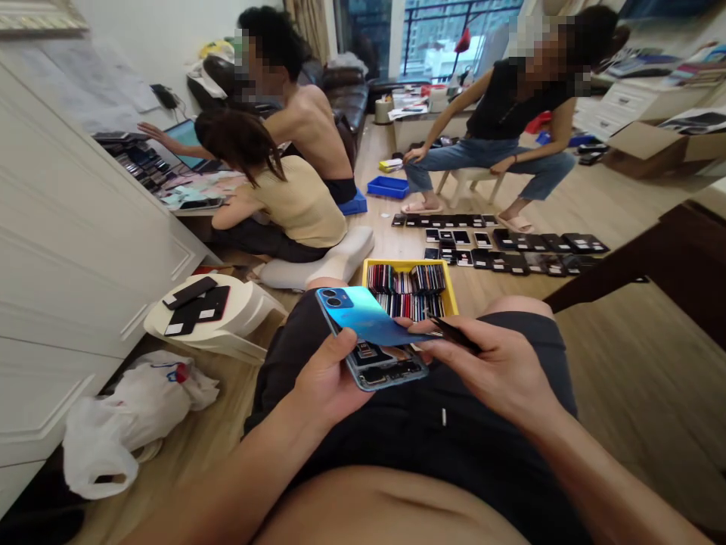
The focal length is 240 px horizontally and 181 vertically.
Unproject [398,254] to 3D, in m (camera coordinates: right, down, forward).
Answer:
(0.189, -0.130, 1.293)

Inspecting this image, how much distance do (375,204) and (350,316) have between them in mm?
1515

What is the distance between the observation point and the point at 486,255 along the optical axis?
1262 mm

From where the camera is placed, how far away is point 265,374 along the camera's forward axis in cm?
40.1

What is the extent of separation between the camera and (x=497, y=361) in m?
0.199

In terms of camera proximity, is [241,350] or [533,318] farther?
[241,350]

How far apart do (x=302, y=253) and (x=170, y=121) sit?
3.984 ft

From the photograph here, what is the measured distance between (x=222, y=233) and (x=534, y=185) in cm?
149.4

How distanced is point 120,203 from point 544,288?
1.730m

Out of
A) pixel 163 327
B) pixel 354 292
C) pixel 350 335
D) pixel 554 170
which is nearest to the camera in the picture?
pixel 350 335

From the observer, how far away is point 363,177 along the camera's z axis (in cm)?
184.3

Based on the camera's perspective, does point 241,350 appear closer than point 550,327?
No

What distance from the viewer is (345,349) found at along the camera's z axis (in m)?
0.207

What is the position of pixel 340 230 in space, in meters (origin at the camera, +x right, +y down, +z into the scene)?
(-0.102, -0.246, 1.037)

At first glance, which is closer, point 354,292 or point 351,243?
point 354,292

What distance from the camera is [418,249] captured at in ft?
4.263

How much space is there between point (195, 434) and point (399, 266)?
109.2 cm

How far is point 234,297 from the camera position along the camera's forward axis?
2.287ft

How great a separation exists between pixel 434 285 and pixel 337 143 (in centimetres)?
101.7

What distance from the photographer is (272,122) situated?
979mm

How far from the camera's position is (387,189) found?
1609mm

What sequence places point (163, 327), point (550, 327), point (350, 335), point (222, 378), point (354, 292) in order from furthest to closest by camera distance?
point (222, 378), point (163, 327), point (550, 327), point (354, 292), point (350, 335)

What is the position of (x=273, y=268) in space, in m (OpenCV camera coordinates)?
(-0.428, -0.025, 1.092)
